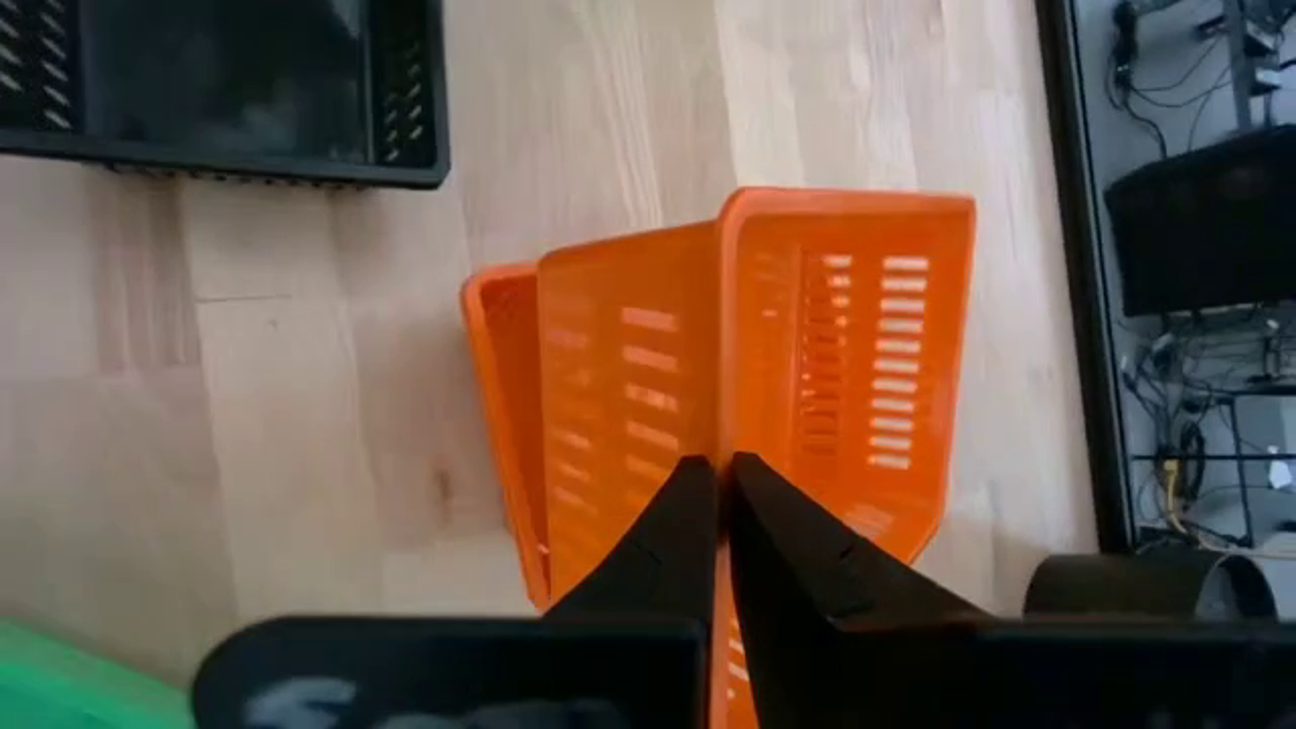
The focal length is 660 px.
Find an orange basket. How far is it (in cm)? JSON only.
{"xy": [754, 331], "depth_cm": 20.6}
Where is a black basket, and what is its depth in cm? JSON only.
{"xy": [227, 90], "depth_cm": 22.2}
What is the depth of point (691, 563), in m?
0.069
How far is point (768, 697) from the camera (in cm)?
7.8
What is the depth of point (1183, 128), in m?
2.302
